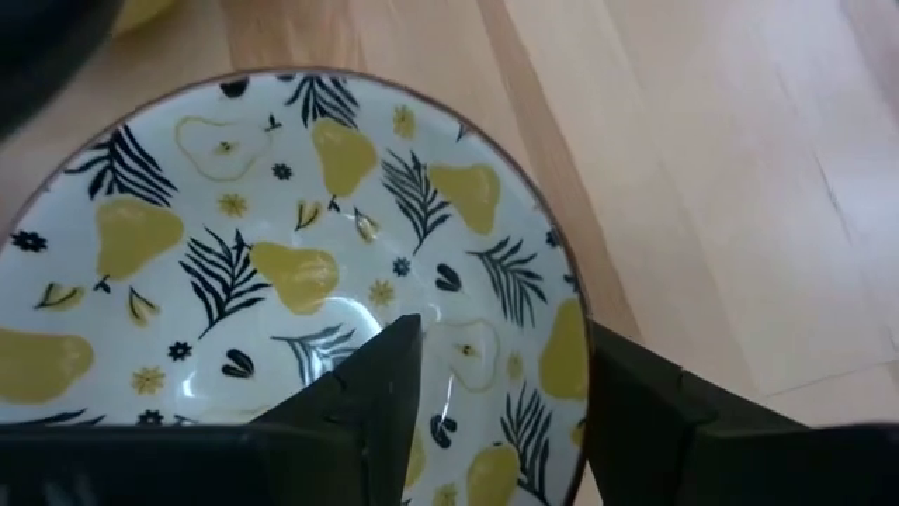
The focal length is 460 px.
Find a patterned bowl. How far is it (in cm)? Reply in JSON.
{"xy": [291, 208], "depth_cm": 12.0}
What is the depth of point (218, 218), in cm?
11.6
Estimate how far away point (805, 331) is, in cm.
14.5
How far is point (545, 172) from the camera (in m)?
0.157
